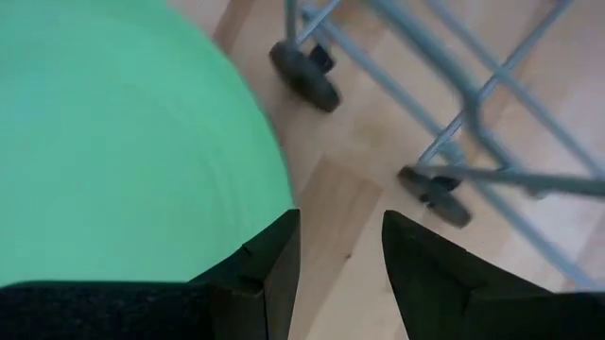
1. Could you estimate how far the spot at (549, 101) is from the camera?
Close to 7.6 in.
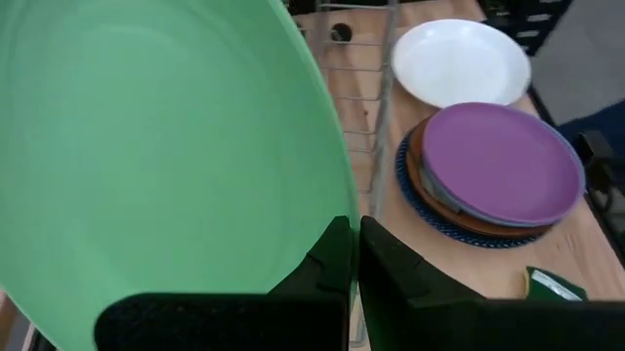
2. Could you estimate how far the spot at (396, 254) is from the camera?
Close to 3.0 in.
